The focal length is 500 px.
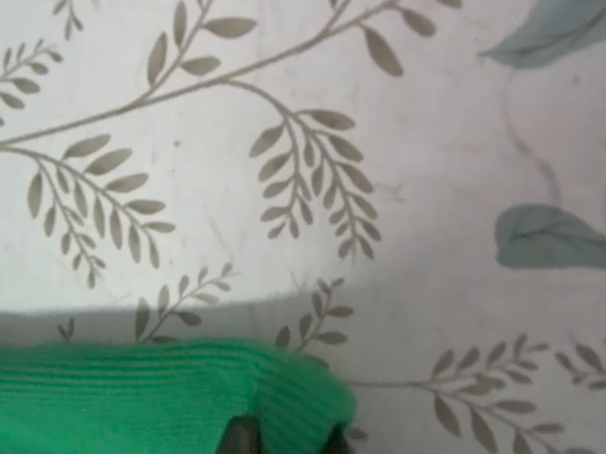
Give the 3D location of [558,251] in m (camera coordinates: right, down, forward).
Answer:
(0.045, 0.003, 0.090)

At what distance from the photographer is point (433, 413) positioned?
102 millimetres

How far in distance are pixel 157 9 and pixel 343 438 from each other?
0.282 feet

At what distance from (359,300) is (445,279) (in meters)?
0.02

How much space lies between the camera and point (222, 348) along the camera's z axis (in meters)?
0.11

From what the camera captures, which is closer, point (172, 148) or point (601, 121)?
point (601, 121)

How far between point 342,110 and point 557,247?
44mm

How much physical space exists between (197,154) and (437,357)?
61 millimetres

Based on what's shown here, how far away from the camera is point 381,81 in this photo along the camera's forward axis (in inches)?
3.62

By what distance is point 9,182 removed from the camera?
0.388 ft

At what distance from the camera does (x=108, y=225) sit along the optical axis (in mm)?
113

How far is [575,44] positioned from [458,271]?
0.138ft

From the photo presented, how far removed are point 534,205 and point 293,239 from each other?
4.5 cm

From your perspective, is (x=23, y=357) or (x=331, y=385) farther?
(x=23, y=357)

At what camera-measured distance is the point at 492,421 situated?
0.327ft

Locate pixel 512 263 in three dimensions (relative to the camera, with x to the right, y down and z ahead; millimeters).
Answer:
(37, 6, 93)

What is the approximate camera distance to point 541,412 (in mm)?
97

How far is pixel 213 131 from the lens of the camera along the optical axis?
0.10 m

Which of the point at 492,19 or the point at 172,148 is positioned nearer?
the point at 492,19

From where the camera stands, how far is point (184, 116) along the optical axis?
0.340 feet

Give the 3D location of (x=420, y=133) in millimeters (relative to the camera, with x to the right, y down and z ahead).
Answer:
(22, -17, 92)
